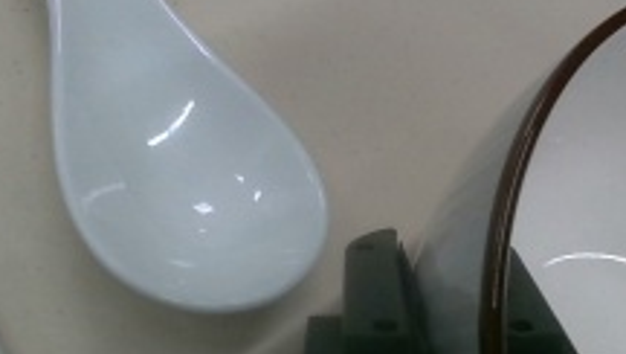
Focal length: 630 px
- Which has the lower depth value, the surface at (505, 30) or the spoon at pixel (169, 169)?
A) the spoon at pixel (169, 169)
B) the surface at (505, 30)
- A) the spoon at pixel (169, 169)
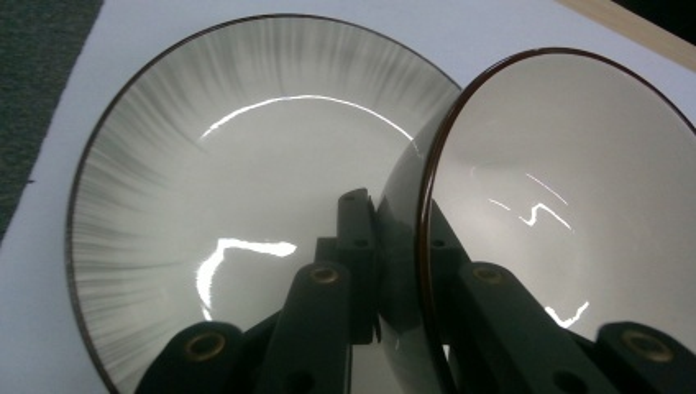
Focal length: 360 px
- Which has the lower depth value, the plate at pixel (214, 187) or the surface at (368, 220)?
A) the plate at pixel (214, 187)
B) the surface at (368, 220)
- B) the surface at (368, 220)
